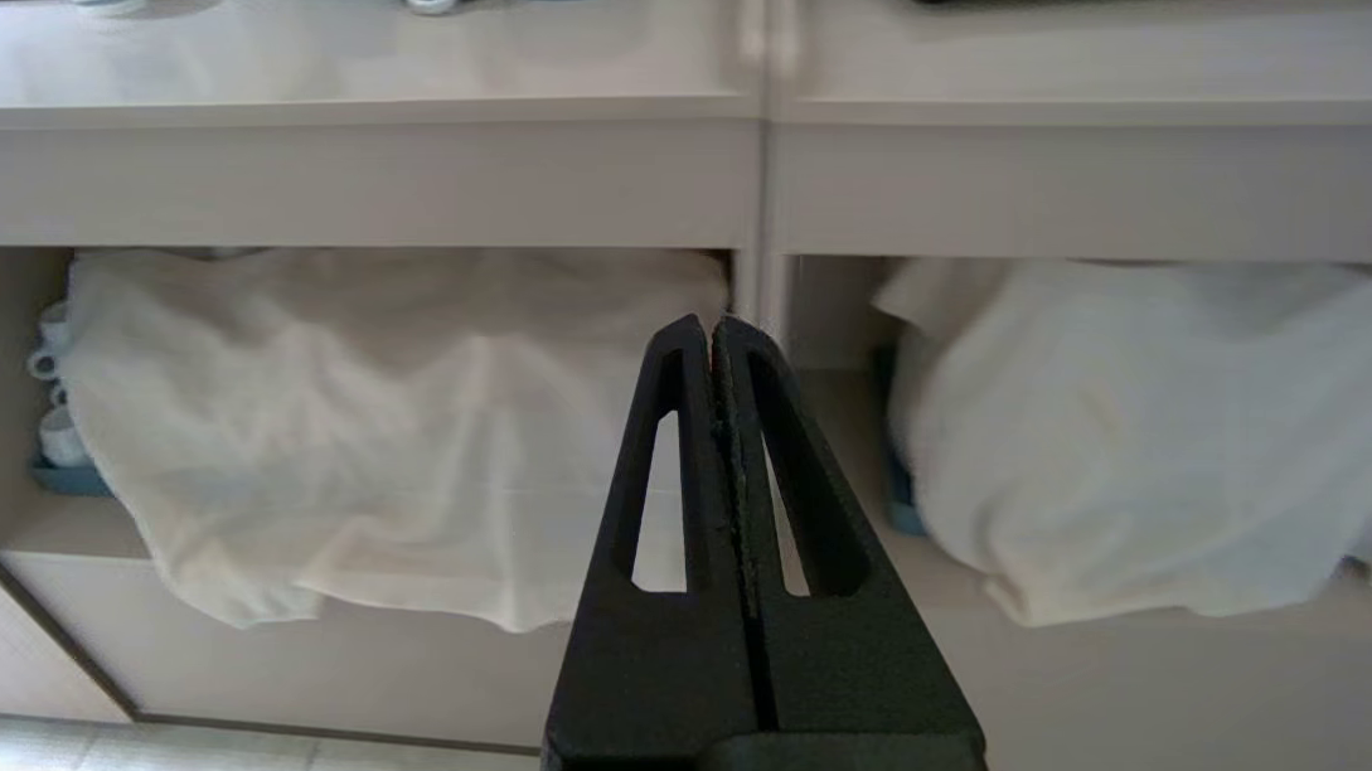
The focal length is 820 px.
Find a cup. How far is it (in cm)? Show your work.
Pixel: (64, 451)
Endpoints: (46, 413), (72, 468)
Span in pixels = √((72 - 46)² + (468 - 413)²) = 61 px
Physical span ≈ 6.8 cm
Depth = focal length · physical span / span in pixels = 820 · 6.8 / 61 = 91.4 cm
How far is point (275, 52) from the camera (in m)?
0.558
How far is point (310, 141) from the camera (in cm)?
50.4
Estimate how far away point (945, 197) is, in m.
0.482
